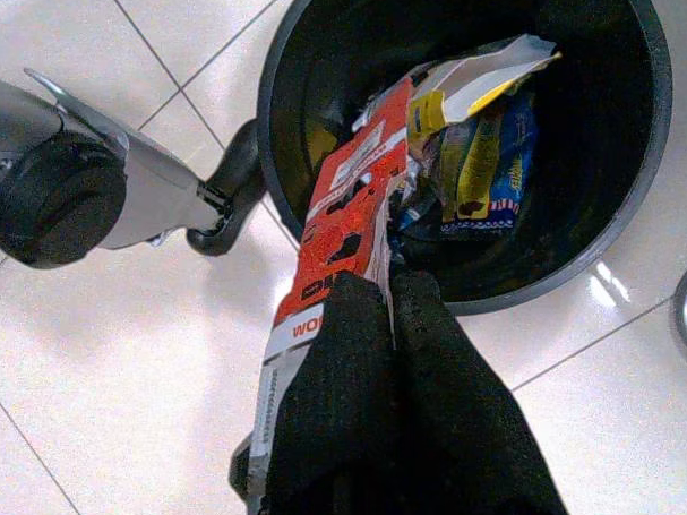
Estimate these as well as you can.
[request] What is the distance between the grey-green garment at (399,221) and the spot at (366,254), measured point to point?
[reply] I don't see any grey-green garment in this image.
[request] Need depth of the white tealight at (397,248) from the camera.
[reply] The camera can't see the white tealight from here.
[request] Give the pixel coordinates of a yellow wrapper.
[reply] (475,159)
